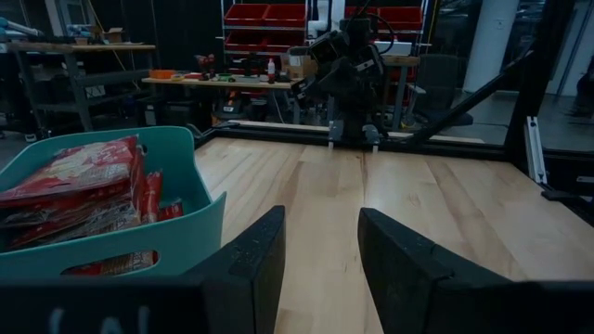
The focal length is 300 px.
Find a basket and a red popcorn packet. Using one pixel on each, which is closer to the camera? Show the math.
Basket: at (242, 15), depth ≈ 353.0 cm
Red popcorn packet: at (91, 166), depth ≈ 29.0 cm
Depths: 29.0 < 353.0
Closer: red popcorn packet
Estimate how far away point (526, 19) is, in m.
4.26
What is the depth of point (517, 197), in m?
0.53
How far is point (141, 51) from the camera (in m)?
3.59
